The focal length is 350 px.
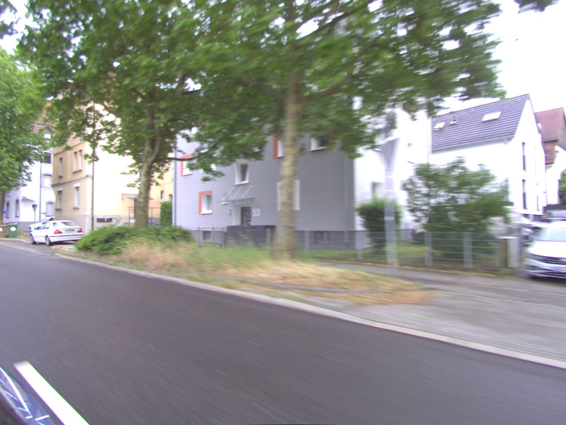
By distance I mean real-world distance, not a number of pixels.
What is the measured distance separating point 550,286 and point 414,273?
10.7ft

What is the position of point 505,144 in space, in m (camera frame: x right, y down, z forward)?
(15.55, -4.62, 24.19)

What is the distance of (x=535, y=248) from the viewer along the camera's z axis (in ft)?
32.7

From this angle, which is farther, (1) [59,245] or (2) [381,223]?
(1) [59,245]

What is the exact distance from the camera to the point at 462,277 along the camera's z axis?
975 cm

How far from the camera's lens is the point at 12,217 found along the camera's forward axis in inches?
1947

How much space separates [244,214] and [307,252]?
13109 millimetres

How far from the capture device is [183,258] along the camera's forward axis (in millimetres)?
8971

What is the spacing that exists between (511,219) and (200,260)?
1102 centimetres

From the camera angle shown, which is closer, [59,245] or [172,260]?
[172,260]

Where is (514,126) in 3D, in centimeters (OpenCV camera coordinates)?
(1641, -590, 2448)

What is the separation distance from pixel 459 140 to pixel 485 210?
1814 centimetres

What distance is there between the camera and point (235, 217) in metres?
22.1

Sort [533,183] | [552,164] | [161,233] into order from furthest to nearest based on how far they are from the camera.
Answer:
[552,164], [533,183], [161,233]

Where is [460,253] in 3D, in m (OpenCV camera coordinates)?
(5.60, 1.26, 10.94)

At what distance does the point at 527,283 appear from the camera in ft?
28.3

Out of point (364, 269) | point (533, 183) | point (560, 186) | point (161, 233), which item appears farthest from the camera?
point (560, 186)

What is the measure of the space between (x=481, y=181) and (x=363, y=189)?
655 cm

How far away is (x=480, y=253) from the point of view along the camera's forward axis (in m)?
10.9

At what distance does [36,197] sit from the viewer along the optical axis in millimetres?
47163

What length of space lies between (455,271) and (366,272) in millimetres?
2629

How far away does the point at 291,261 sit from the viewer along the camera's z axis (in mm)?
7978

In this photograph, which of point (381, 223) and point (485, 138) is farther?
point (485, 138)
